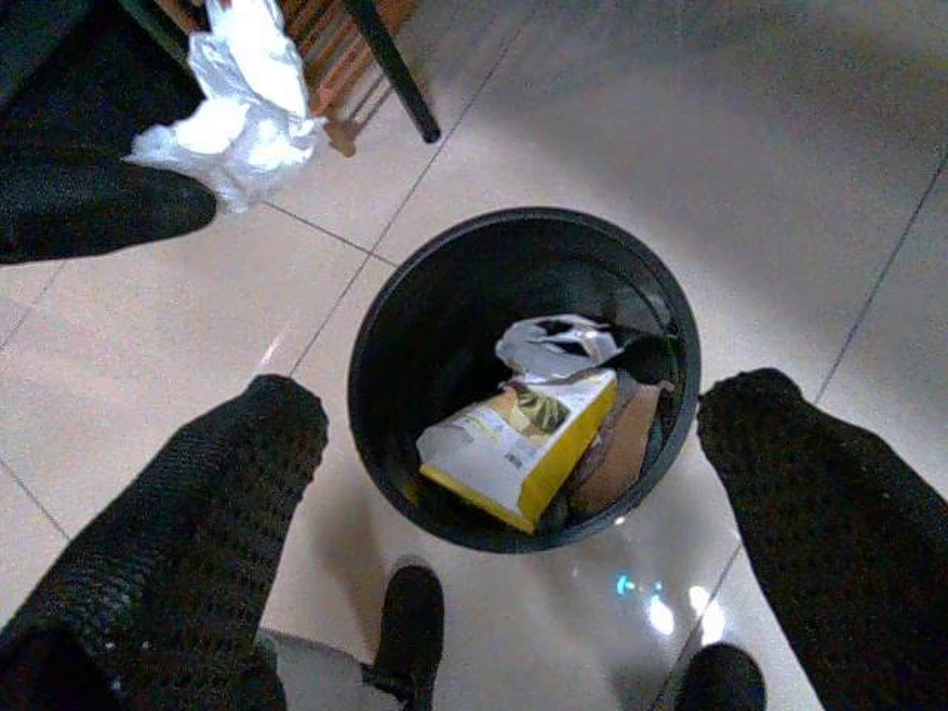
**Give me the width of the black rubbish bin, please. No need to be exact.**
About 25 cm.

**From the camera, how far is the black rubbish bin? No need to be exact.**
Somewhere near 51 cm.

